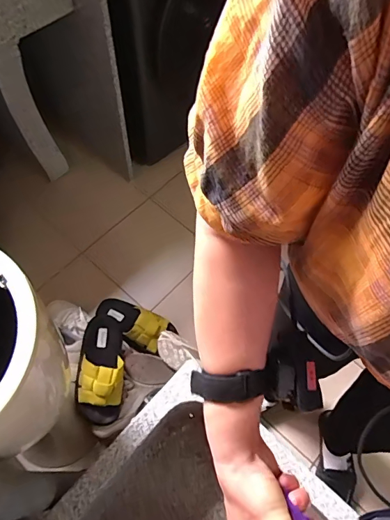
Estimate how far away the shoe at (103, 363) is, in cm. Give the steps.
Opposite edges: (105, 315), (96, 425)
Physical size across the view: about 27.1 cm
Size in pixels = sqrt((105 - 96)^2 + (425 - 315)^2) = 110 px
Focal length: about 400 px
Distance = focal length * physical size / size in pixels = 400 * 27.1 / 110 = 98.5 cm
